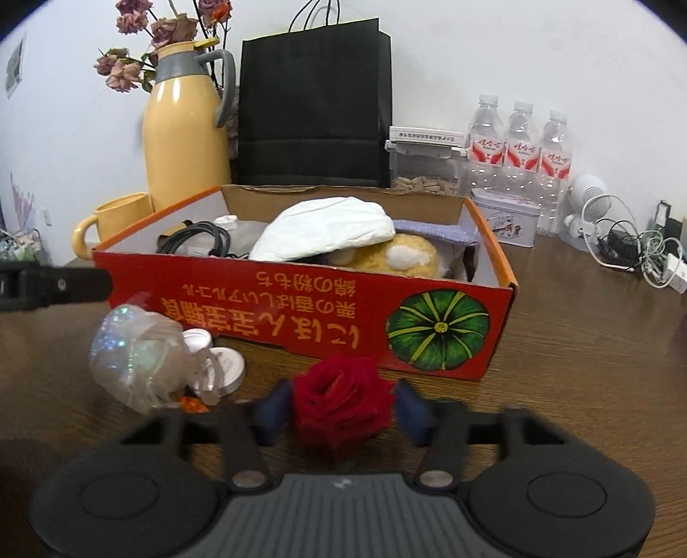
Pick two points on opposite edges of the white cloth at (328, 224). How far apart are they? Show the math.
Actual size ≈ 10.1 cm
Opposite edges: (260, 238), (385, 213)
Apparent size = sqrt((385 - 260)^2 + (238 - 213)^2) = 127 px
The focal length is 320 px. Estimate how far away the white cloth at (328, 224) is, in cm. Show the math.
Distance from the camera = focal length * actual size / apparent size = 320 * 10.1 / 127 = 25.4 cm
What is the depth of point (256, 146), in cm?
47.7
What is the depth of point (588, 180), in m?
0.38
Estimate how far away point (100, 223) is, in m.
0.35
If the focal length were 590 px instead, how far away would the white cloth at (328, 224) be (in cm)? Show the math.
Distance from the camera = focal length * actual size / apparent size = 590 * 10.1 / 127 = 46.9 cm
